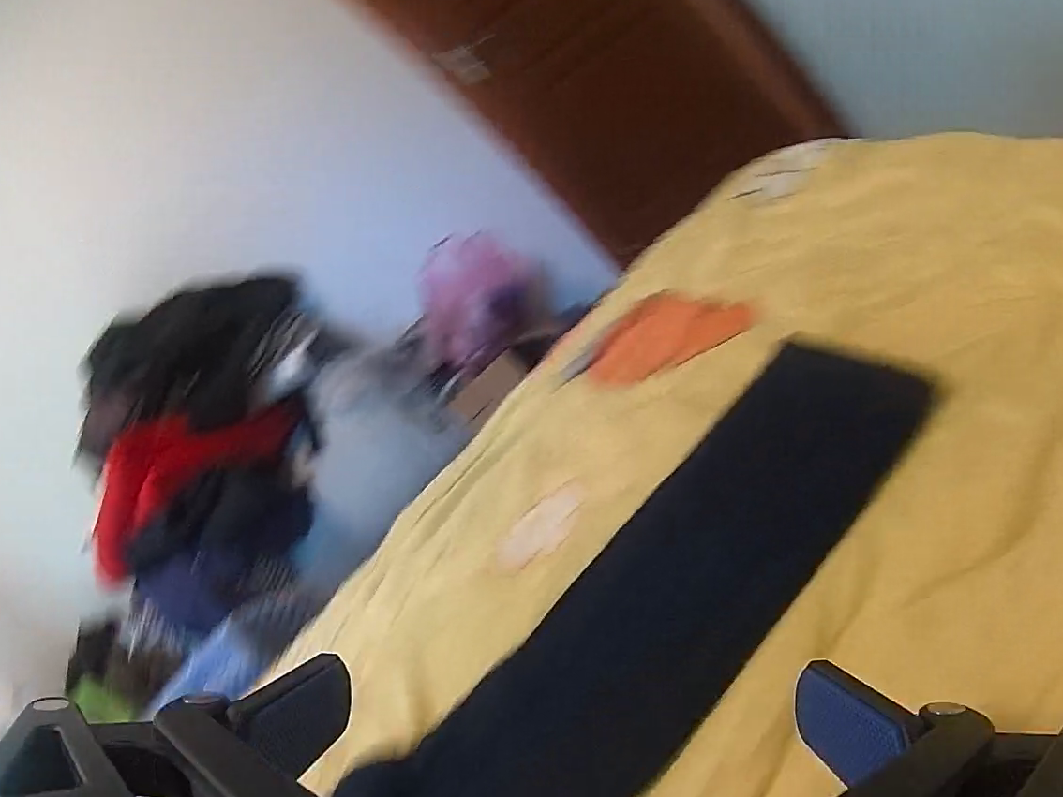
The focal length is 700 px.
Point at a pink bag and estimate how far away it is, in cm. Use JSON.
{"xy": [479, 292], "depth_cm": 186.5}
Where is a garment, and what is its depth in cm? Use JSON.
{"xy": [156, 457], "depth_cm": 149.9}
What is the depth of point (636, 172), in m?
2.06
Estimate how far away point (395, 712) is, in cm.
41.1
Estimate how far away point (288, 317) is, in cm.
197.1
